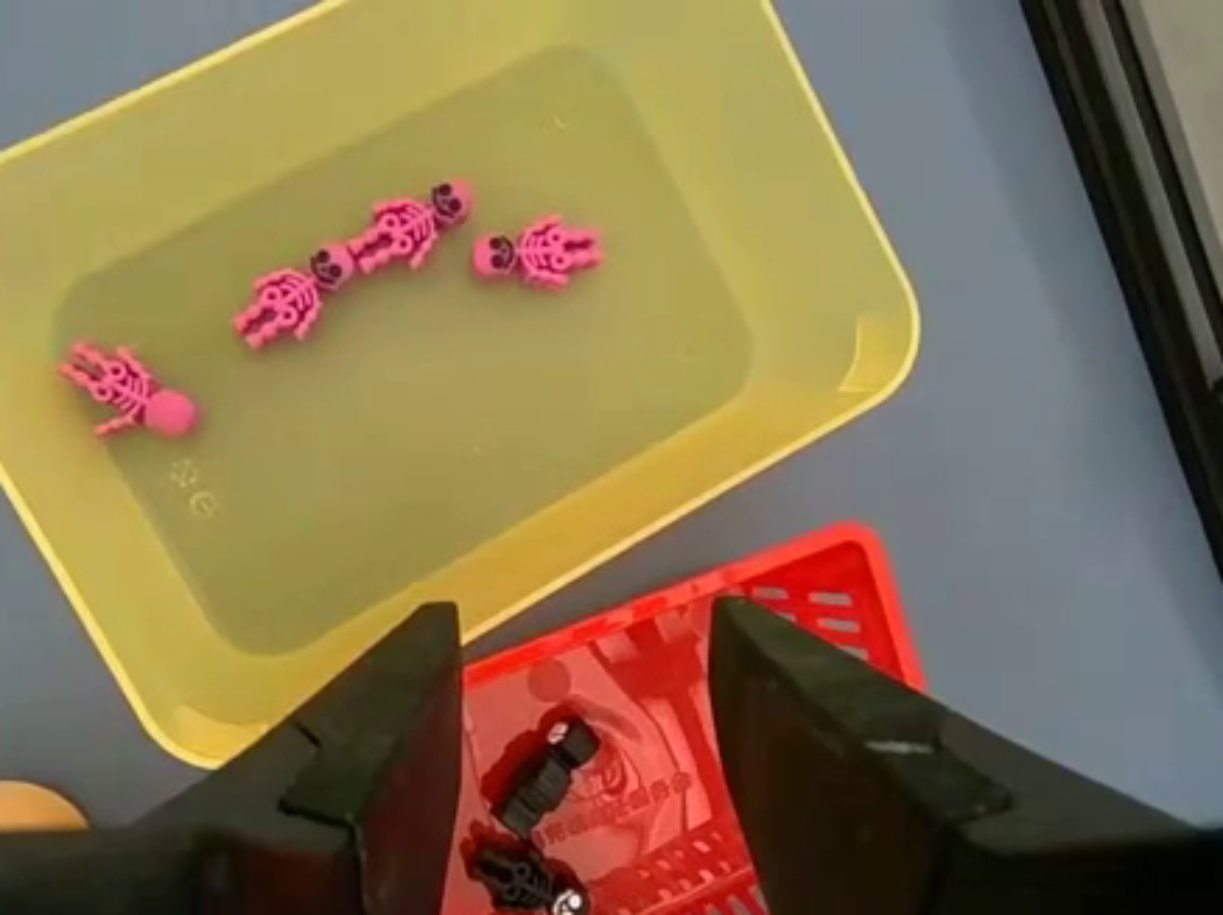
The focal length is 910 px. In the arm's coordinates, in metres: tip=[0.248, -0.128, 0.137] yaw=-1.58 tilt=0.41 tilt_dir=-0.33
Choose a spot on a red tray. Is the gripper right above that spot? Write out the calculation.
Red tray: at (661, 751)
Where the gripper would land: (494, 605)
Gap right in the picture ≈ 0.057 m
Gap up in the picture ≈ -0.047 m
Picture right, in the arm's axes = (cos(yaw), sin(yaw)) = (cos(-1.58), sin(-1.58)) = (-0.009, -1.000)
Picture up, in the arm's axes = (-sin(yaw), cos(yaw)) = (1.000, -0.009)
Move = gap right × picture right + gap up × picture up = 0.057 × (-0.009, -1.000) + (-0.047) × (1.000, -0.009) = (-0.048, -0.057) m
Goal = tip + move = (0.248, -0.128) + (-0.048, -0.057) = (0.200, -0.185) m
Length of the move = √((-0.048)² + (-0.057)²) = 0.075 m
Lined up (within 0.02 m)? 0.075 ≥ 0.02, so no
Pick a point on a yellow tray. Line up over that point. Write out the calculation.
Yellow tray: at (832, 295)
Where the gripper would land: (494, 605)
Gap right in the picture ≈ 0.086 m
Gap up in the picture ≈ 0.073 m
Picture right, in the arm's axes = (cos(yaw), sin(yaw)) = (cos(-1.58), sin(-1.58)) = (-0.009, -1.000)
Picture up, in the arm's axes = (-sin(yaw), cos(yaw)) = (1.000, -0.009)
Move = gap right × picture right + gap up × picture up = 0.086 × (-0.009, -1.000) + 0.073 × (1.000, -0.009) = (0.072, -0.087) m
Goal = tip + move = (0.248, -0.128) + (0.072, -0.087) = (0.320, -0.215) m
Length of the move = √(0.072² + (-0.087)²) = 0.113 m
Lined up before the move (within 0.02 m)? 0.113 ≥ 0.02, so no
